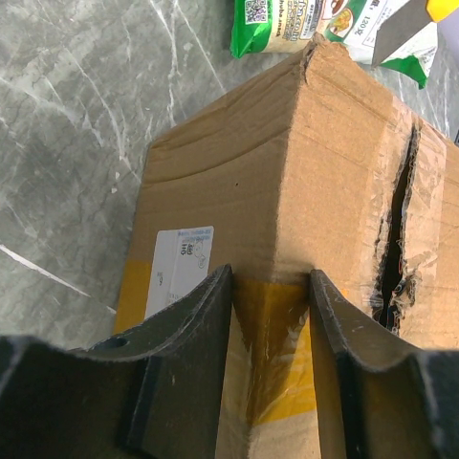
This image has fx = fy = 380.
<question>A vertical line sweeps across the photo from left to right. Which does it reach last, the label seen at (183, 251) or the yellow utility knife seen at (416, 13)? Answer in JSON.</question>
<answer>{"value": "the yellow utility knife"}</answer>
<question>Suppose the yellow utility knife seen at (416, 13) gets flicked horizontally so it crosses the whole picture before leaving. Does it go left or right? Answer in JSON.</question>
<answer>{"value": "left"}</answer>
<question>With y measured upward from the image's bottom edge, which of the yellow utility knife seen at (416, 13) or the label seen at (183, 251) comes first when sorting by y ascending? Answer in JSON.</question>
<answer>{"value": "the label"}</answer>
